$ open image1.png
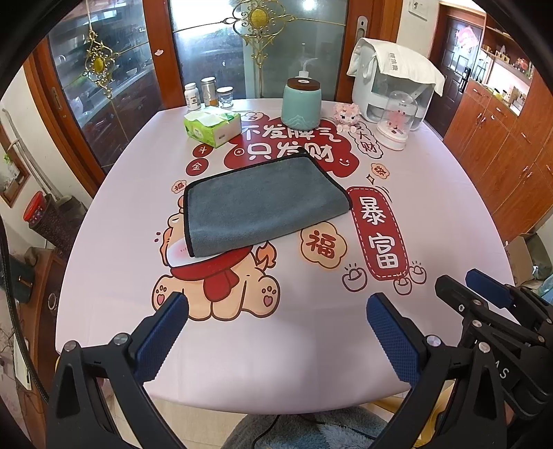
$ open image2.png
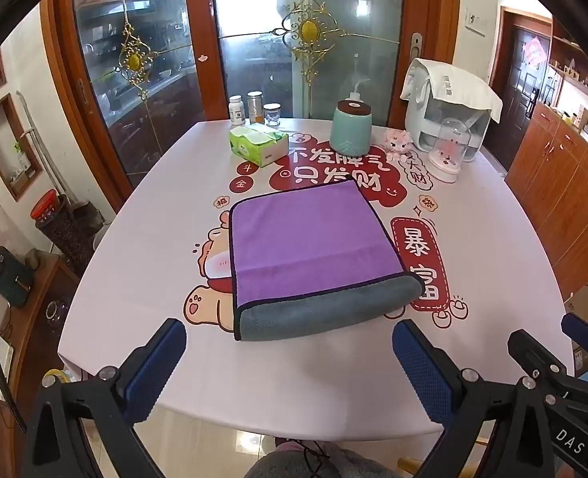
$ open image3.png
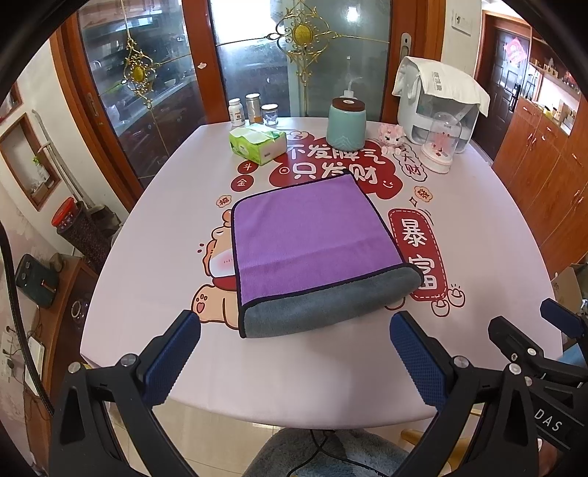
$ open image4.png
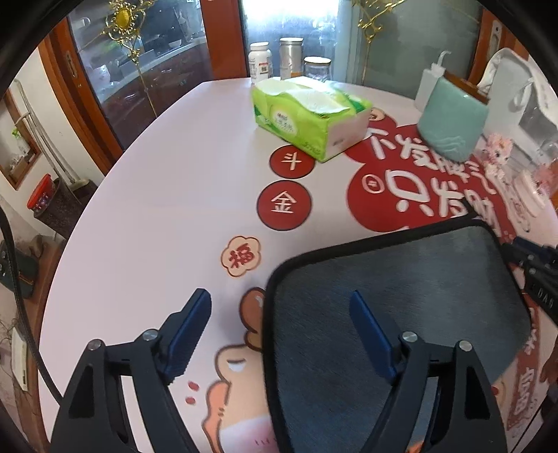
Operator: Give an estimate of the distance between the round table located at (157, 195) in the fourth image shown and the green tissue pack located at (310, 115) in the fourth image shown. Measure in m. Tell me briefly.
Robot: About 0.204 m apart.
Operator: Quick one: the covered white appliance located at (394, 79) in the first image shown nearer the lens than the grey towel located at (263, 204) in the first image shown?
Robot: No
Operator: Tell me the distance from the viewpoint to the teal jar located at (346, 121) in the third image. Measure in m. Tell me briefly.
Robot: The camera is 0.507 m from the teal jar located at (346, 121) in the third image.
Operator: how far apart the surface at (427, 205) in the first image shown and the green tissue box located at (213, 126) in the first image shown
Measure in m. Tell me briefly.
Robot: The distance is about 0.553 m.
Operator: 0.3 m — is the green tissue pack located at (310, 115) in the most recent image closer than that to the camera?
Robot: Yes
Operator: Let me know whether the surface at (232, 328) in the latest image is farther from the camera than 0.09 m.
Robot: Yes
